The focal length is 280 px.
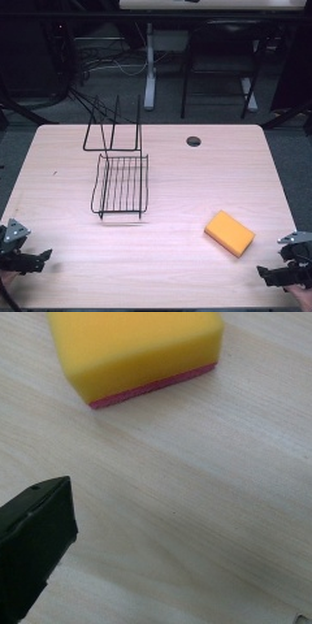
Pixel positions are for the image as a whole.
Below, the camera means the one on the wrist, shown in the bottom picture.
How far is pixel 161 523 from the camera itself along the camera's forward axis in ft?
0.424

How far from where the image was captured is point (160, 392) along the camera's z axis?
0.474 feet

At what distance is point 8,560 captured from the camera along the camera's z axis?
0.064 metres

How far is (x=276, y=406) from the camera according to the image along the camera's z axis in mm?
137

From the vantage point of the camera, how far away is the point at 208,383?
0.143 meters

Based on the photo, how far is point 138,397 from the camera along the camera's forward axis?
5.70 inches

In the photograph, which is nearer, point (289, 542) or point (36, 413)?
point (289, 542)

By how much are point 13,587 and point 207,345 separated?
0.360ft

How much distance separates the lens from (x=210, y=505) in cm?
12.9

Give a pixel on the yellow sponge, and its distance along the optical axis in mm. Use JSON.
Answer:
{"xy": [136, 351], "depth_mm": 114}

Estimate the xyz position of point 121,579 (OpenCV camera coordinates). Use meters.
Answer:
(-0.015, 0.049, 0.126)

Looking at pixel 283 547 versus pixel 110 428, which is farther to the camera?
pixel 110 428

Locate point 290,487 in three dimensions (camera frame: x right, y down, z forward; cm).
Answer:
(6.3, 0.9, 12.7)

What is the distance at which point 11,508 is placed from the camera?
73 millimetres

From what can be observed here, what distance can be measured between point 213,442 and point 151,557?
6.1 cm

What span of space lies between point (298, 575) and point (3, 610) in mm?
111

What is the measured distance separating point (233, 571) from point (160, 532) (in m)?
0.036

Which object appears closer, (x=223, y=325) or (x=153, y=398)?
(x=223, y=325)
